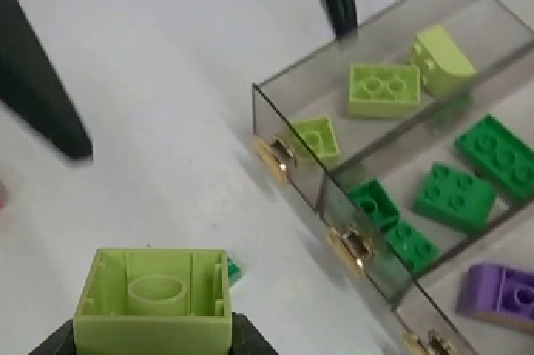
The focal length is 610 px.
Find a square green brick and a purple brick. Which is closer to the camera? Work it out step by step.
Square green brick: at (152, 324), depth ≈ 12.5 cm
Purple brick: at (502, 294), depth ≈ 37.8 cm
Compare the depths: 12.5 < 37.8
Closer to the camera: square green brick
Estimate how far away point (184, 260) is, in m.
0.15
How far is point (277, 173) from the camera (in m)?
0.41
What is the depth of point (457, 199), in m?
0.40
